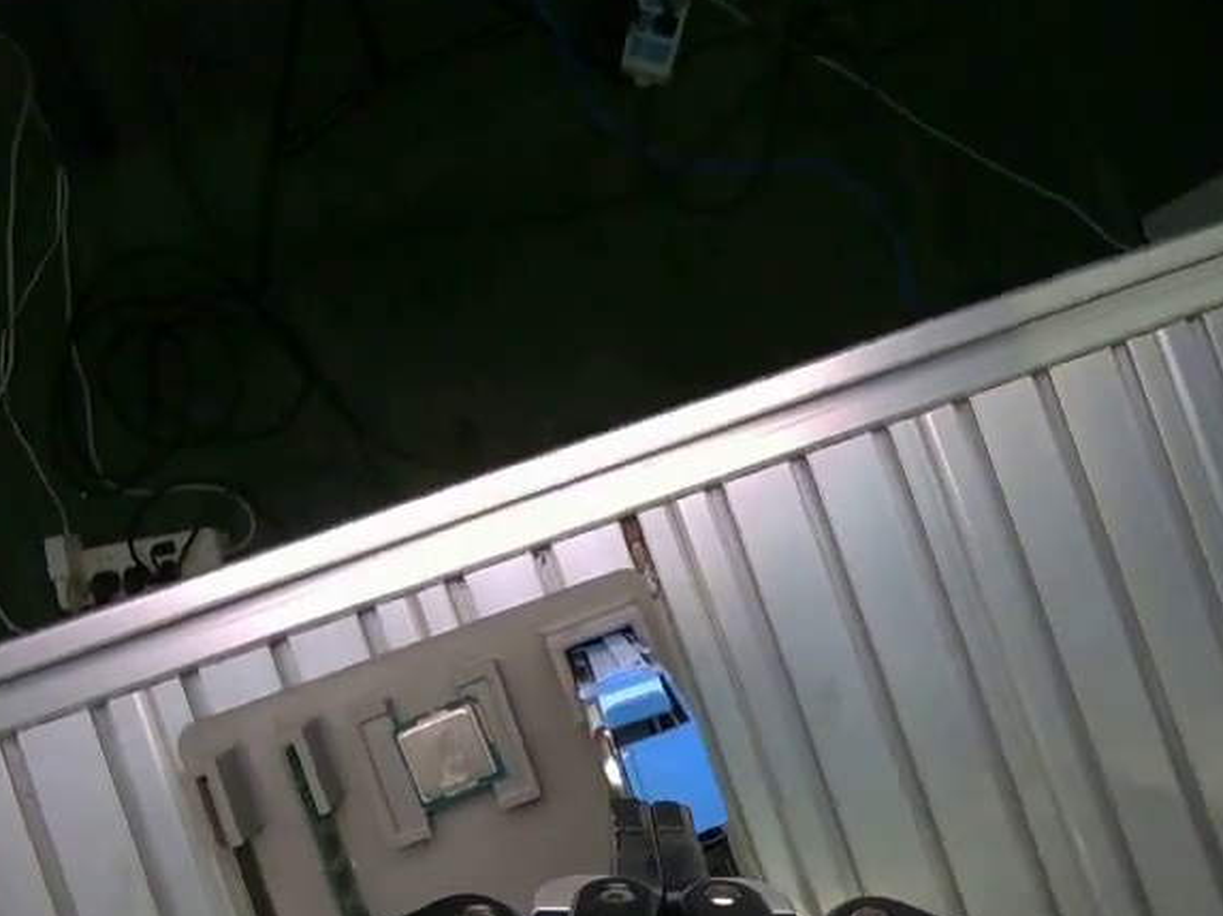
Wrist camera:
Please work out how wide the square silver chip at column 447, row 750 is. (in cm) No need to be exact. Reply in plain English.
The square silver chip at column 447, row 750 is approximately 3 centimetres in width.
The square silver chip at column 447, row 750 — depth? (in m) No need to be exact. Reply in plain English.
The distance between the lens and the square silver chip at column 447, row 750 is 0.34 metres.
